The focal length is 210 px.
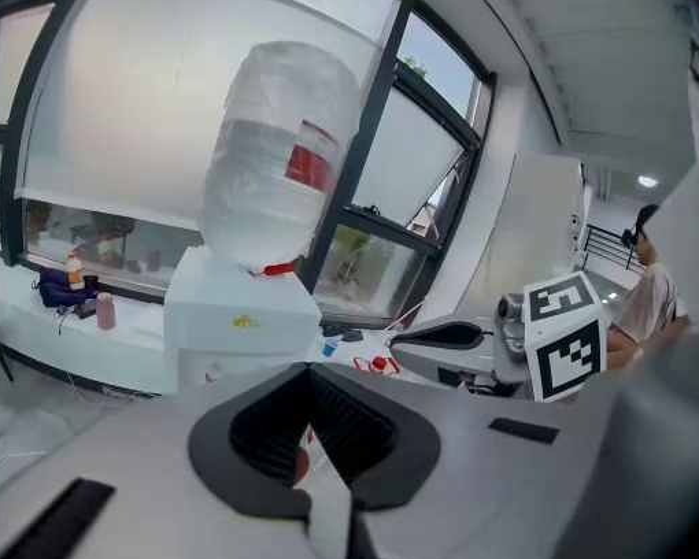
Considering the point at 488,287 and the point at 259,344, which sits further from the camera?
the point at 488,287

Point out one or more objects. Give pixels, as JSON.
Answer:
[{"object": "large clear bottle", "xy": [278, 156]}]

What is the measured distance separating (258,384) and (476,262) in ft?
4.85

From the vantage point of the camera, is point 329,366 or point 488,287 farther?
point 488,287

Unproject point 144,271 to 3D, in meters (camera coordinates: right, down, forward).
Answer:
(-0.994, -0.017, 0.722)

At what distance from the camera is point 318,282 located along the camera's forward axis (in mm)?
1222

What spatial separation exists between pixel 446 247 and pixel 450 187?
0.46 m

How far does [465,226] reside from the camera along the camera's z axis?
136.8 centimetres

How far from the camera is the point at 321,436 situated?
3.90 inches

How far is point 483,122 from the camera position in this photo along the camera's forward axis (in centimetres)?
122.5

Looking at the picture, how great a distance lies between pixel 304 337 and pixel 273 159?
0.34 meters

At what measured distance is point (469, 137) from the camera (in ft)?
3.89

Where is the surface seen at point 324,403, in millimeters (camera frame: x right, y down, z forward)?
(-11, 63, 96)

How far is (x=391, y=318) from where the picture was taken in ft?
5.39

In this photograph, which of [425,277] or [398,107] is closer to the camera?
[398,107]

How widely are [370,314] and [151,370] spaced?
4.470ft

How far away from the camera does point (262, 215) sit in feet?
1.01

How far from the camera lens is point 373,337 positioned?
137.5 cm
